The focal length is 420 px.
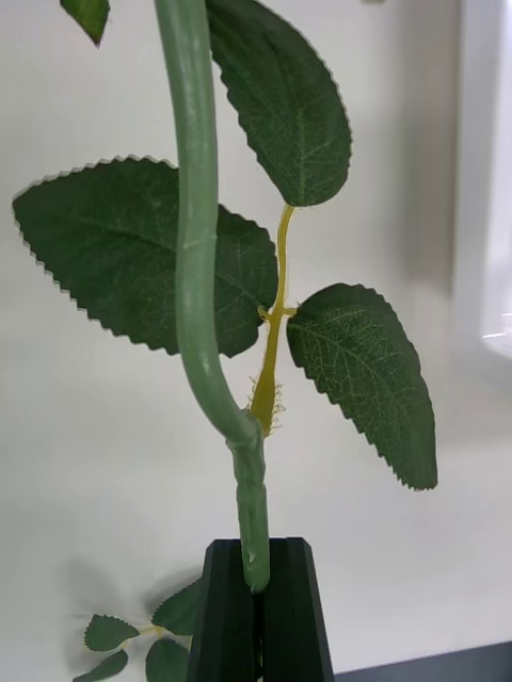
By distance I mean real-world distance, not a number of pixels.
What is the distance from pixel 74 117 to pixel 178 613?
0.957ft

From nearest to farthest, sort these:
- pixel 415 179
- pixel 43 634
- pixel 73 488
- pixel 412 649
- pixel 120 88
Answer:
1. pixel 120 88
2. pixel 415 179
3. pixel 73 488
4. pixel 43 634
5. pixel 412 649

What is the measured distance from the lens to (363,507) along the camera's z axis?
0.268m

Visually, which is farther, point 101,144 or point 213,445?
point 213,445

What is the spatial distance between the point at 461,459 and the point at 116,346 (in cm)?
22.1

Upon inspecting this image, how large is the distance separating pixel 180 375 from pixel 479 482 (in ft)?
0.676

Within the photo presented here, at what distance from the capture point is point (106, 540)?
25.5 cm

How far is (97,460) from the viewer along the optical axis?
0.782 ft

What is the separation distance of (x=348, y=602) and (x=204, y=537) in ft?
0.389

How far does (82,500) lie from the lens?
24.5cm

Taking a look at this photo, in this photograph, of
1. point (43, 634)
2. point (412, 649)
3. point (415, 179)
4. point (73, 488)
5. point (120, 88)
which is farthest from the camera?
point (412, 649)

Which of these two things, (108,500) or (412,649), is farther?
(412,649)

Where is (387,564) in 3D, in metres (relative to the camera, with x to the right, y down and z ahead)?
(0.094, 0.152, 0.285)

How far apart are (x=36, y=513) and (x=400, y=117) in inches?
11.48

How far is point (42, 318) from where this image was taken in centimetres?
21.1

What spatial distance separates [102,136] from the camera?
19.0 centimetres

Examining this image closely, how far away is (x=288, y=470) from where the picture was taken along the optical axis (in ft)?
0.831

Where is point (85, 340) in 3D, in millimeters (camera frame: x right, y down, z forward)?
(-85, -1, 217)

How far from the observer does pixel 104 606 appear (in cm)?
27.0

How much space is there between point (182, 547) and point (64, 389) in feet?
0.409

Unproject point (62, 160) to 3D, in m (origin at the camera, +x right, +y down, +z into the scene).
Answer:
(-0.087, -0.084, 0.191)

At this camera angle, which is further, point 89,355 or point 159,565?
point 159,565

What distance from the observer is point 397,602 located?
29.7 cm
